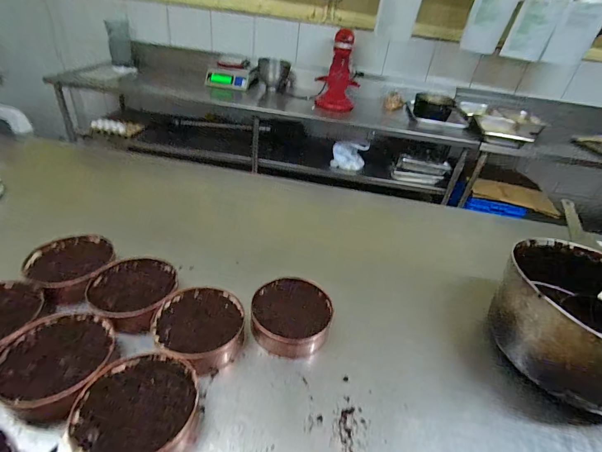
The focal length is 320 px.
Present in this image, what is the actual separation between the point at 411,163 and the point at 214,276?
1617 millimetres

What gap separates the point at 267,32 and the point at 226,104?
612 mm

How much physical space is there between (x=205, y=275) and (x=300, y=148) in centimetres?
152.7

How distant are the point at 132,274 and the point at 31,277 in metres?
0.173

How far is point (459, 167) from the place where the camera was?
75.53 inches

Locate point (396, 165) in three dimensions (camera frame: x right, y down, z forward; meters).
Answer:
(0.607, -0.388, 2.062)

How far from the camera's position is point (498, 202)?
77.55 inches

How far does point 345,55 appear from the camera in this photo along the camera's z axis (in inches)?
76.08

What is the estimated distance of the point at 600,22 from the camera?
5.478 ft

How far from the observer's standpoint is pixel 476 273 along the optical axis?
119.5cm

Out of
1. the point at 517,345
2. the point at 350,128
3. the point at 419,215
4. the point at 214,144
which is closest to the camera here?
the point at 517,345

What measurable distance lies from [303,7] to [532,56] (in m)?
1.425

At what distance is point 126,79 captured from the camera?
2.451 metres

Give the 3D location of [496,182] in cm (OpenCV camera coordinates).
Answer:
(116.0, -25.9, 192.4)

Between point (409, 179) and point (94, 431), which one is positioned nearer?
point (94, 431)

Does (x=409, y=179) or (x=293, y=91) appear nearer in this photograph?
(x=409, y=179)

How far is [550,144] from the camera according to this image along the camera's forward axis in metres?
2.310

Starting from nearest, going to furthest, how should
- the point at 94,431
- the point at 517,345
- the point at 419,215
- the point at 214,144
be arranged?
the point at 94,431 < the point at 517,345 < the point at 419,215 < the point at 214,144

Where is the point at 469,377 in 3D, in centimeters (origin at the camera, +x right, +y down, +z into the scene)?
(31.5, 28.3, 60.5)

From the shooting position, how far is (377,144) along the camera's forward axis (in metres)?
2.041

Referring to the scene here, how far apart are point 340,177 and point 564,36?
1413 millimetres

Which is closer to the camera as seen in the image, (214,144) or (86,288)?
(86,288)

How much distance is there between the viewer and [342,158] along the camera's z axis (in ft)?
6.845
